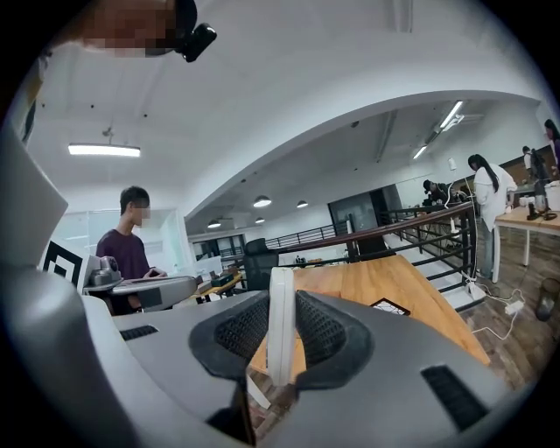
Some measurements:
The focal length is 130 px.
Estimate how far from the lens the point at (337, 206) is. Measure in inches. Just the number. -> 244.4
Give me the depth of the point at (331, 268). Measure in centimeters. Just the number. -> 113.7
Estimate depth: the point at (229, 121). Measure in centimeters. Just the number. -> 187.8
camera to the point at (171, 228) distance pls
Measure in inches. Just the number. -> 121.3
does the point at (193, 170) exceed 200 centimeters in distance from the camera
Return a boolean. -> True
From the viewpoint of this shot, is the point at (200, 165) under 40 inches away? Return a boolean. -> False
